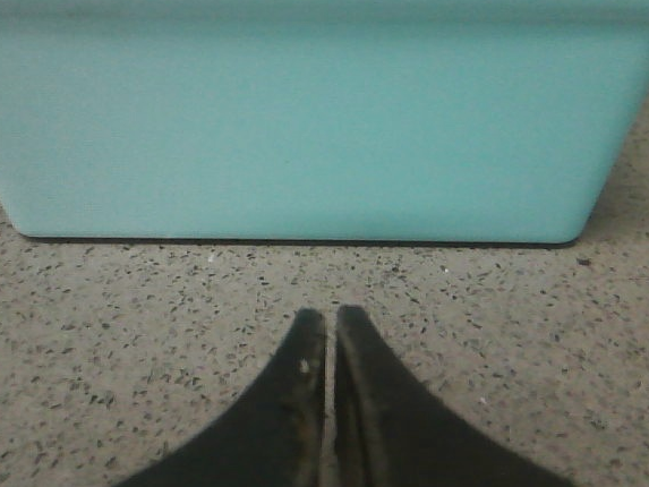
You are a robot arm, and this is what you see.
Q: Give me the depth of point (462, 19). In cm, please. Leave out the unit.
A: 15.4
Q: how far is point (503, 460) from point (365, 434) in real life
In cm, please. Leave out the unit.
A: 1.6
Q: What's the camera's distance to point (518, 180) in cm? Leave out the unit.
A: 18.9
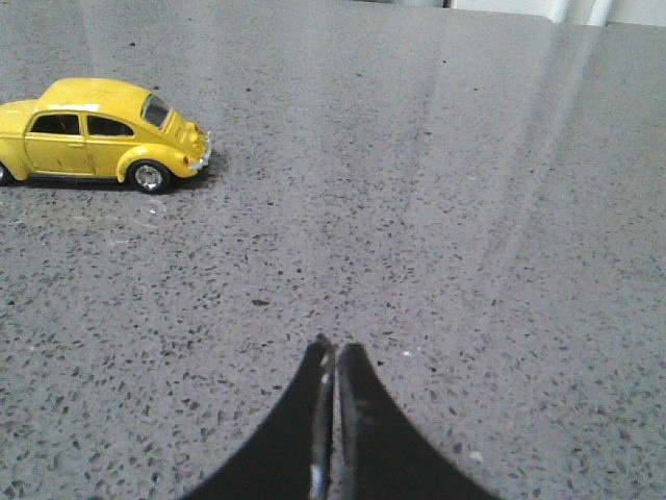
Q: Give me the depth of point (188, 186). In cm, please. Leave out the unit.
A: 24.6
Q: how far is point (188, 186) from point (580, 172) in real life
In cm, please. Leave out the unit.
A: 21.5
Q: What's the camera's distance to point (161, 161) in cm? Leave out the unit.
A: 23.1
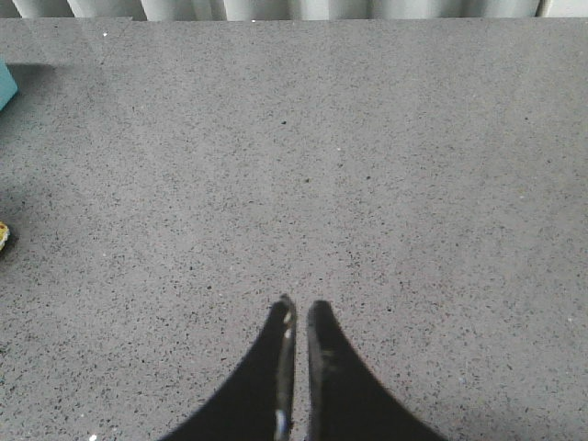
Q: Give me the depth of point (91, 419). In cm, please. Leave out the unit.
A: 31.6
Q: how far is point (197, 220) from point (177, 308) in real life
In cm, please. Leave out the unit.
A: 8.9
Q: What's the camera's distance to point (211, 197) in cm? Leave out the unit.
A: 43.2
